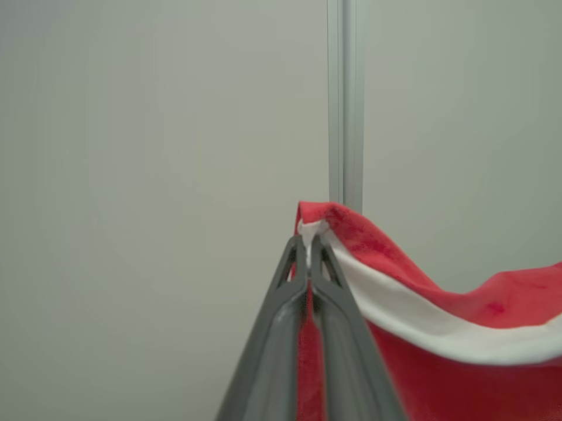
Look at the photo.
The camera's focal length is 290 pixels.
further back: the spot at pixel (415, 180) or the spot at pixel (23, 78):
spot at pixel (415, 180)
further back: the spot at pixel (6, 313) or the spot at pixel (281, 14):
spot at pixel (281, 14)
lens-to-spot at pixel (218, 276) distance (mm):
456
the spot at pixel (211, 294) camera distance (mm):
455
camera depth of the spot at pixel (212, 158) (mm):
434
